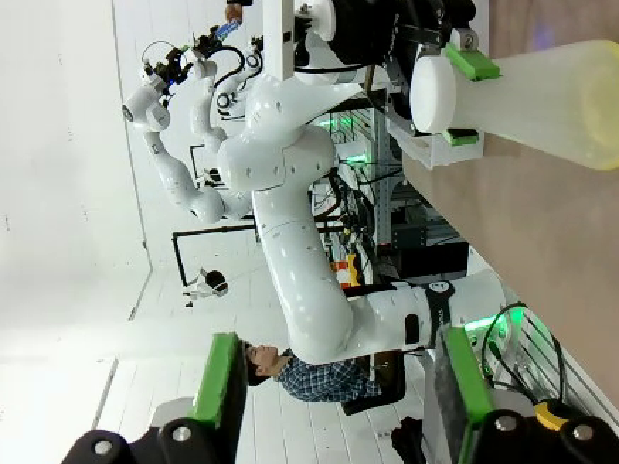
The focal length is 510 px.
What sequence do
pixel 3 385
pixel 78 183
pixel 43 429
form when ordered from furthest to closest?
pixel 78 183 → pixel 3 385 → pixel 43 429

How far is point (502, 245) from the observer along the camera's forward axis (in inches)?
23.59

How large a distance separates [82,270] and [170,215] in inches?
46.33

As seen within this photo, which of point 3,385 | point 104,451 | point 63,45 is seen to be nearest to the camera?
point 104,451

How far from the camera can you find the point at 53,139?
14.981 feet

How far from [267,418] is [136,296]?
2.16m

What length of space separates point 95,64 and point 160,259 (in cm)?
212.1

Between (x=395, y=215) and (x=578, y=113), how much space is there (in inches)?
69.07

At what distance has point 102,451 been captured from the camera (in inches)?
3.72

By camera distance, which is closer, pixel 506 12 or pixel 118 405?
pixel 506 12

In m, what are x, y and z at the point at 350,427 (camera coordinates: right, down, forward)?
(0.265, 1.292, 3.195)

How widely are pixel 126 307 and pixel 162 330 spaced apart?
0.56 m

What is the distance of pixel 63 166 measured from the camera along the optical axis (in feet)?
15.37

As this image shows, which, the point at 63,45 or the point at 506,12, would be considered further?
the point at 63,45

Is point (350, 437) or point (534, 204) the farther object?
point (350, 437)

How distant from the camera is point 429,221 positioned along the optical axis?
2110mm

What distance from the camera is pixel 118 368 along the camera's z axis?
12.330 feet

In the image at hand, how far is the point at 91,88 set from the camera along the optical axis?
4.45 meters

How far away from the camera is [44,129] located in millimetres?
4516

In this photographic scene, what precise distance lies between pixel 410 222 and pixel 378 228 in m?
0.19

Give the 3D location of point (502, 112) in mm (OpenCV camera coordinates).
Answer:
(132, -82, 328)

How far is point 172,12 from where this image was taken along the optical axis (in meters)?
4.28

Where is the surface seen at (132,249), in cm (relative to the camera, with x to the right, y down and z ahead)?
(-184.7, 19.0, 512.6)
